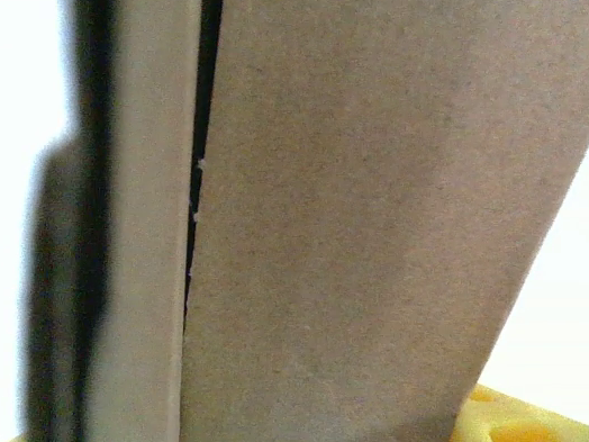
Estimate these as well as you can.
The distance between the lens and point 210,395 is 7 cm.
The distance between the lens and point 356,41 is 5 cm.
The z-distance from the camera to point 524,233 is 6 cm.
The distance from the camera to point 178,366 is 6 cm.
